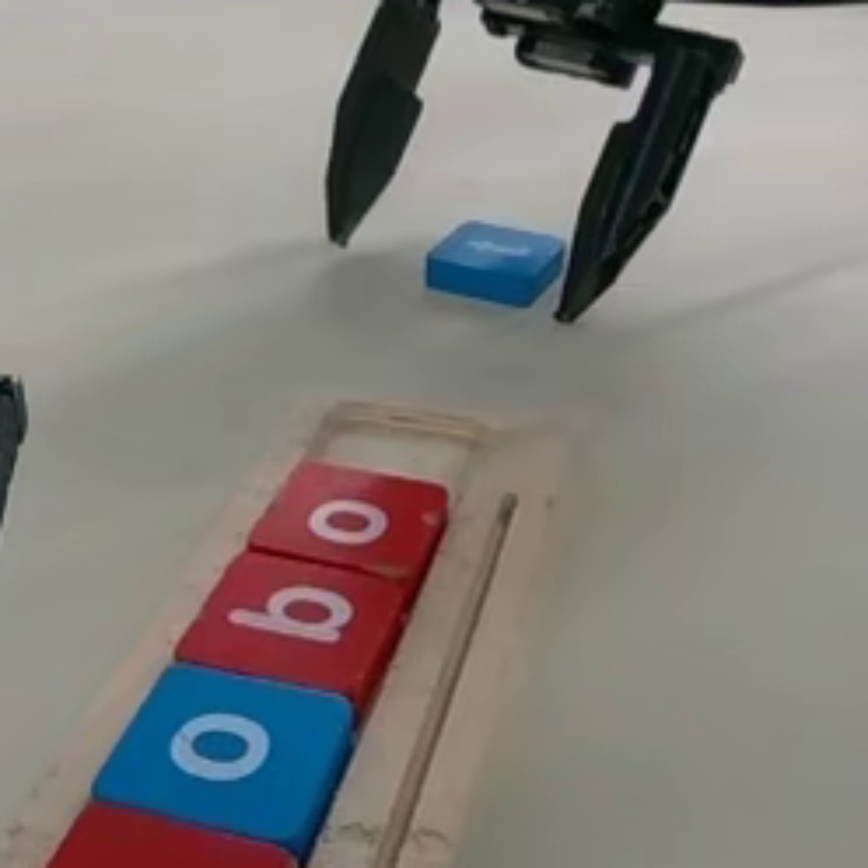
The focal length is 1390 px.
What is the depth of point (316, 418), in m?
0.345
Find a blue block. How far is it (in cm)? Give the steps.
Position in the image: (225, 750)
Edge pixels: (131, 723), (336, 783)
Size in the image = sqrt((336 - 131)**2 + (783 - 723)**2) = 214 px
True size ~ 3.5 cm
Distance = focal length * true size / size in the image = 1390 * 3.5 / 214 = 22.7 cm
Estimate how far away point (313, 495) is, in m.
0.285
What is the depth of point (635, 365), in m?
0.383
